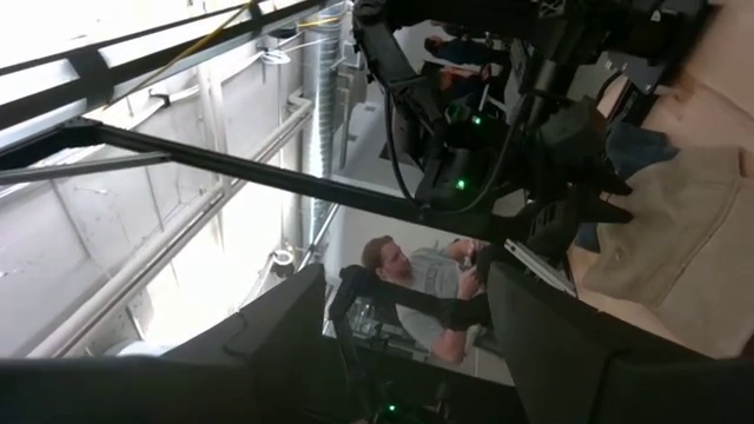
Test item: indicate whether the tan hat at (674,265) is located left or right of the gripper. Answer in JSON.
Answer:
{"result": "right"}
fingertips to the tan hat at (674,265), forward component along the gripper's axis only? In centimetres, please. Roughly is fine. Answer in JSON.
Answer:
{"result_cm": 21}
